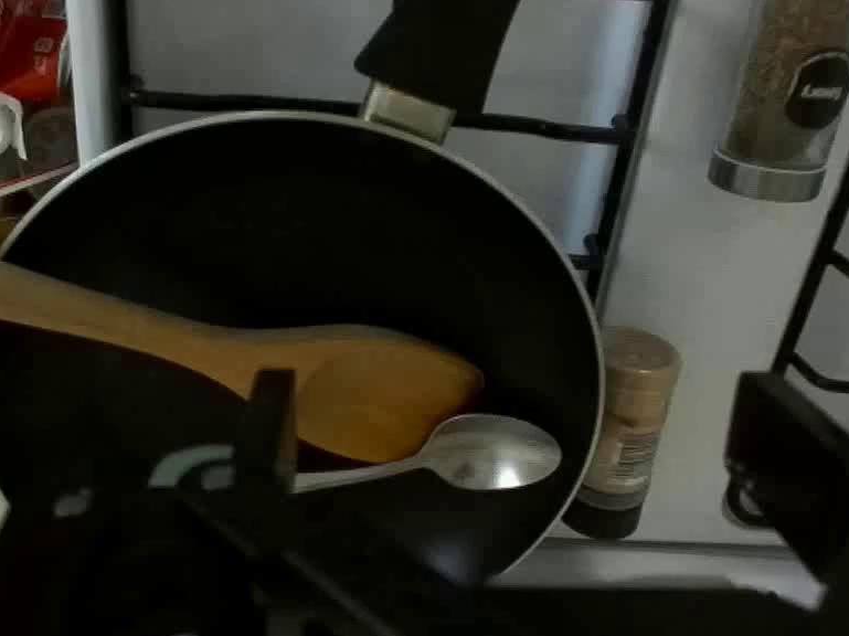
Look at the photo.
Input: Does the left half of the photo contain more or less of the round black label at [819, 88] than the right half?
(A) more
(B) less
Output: B
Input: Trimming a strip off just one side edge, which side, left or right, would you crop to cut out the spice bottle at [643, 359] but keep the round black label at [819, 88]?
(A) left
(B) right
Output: A
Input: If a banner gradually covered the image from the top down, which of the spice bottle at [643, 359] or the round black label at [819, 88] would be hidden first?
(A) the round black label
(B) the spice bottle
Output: A
